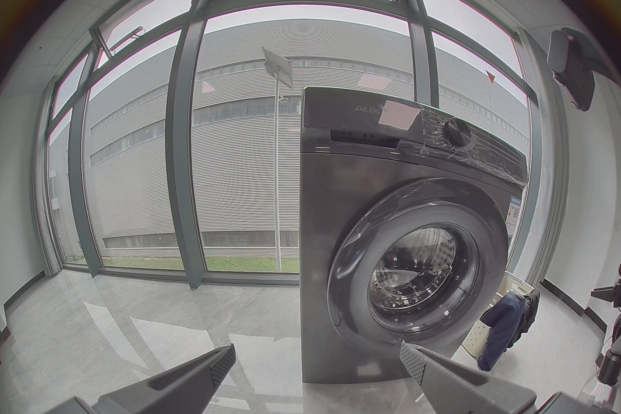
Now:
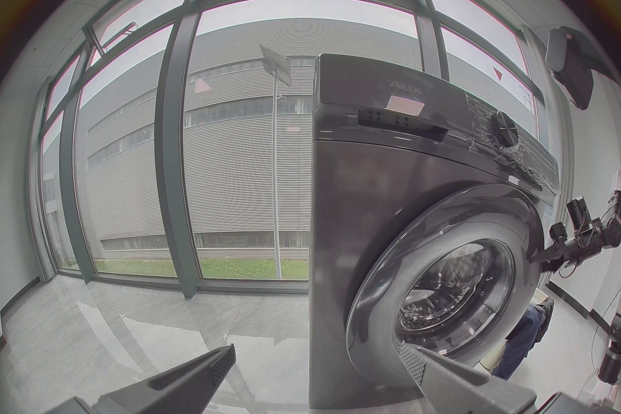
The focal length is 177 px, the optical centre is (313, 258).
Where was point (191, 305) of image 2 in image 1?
[196, 295]
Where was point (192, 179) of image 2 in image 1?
[197, 177]
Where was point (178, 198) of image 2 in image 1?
[186, 195]
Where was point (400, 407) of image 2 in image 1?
[387, 386]
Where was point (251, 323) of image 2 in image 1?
[252, 310]
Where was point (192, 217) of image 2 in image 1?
[198, 214]
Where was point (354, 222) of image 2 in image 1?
[331, 211]
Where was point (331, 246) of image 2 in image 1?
[315, 228]
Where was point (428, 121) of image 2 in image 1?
[386, 134]
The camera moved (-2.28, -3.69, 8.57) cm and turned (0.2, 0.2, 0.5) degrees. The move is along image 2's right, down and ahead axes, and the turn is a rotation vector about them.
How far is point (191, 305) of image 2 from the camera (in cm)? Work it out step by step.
Match in image 1: (196, 295)
Lens distortion: too large to triangulate
Depth ≈ 93.6 cm
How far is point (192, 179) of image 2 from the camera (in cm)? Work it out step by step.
Match in image 1: (197, 177)
Lens distortion: too large to triangulate
Depth ≈ 85.5 cm
